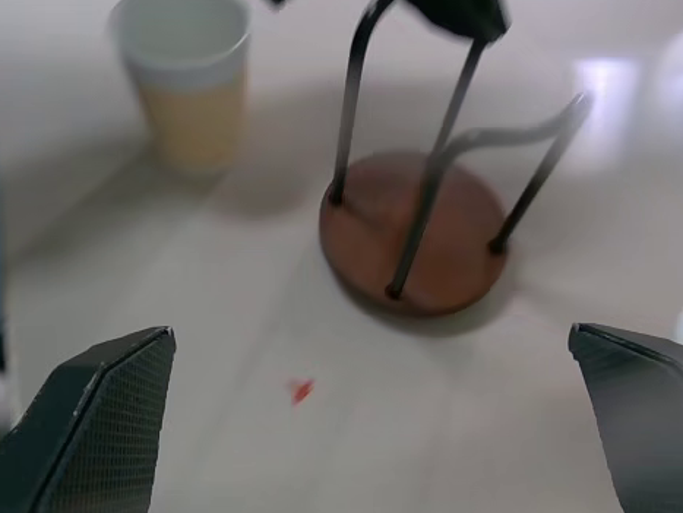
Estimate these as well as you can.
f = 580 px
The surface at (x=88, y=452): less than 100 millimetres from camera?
Yes
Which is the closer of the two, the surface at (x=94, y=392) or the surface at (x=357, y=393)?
The surface at (x=94, y=392)
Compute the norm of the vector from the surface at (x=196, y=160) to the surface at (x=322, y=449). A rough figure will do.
186 millimetres
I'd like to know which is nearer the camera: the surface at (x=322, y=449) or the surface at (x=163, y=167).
The surface at (x=322, y=449)
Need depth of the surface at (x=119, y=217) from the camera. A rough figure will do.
329 millimetres
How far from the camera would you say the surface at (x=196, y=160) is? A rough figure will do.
345 millimetres
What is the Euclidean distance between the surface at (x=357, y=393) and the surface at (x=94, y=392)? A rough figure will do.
219 millimetres
